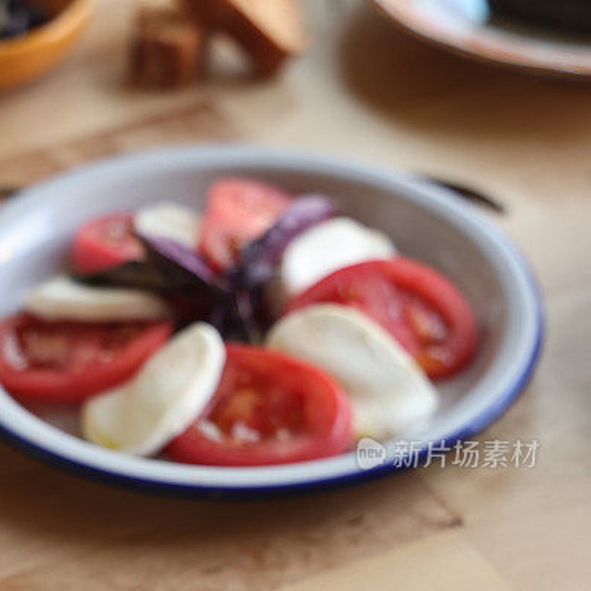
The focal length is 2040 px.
[INFO] the mozzarella slice seen at (359, 367) actual length: 6.3 centimetres
[INFO] the mozzarella slice seen at (359, 367)/the white enamel plate seen at (185, 180) closer to camera: the mozzarella slice
[INFO] the white enamel plate seen at (185, 180) distance from the mozzarella slice seen at (359, 367): 16.4 centimetres
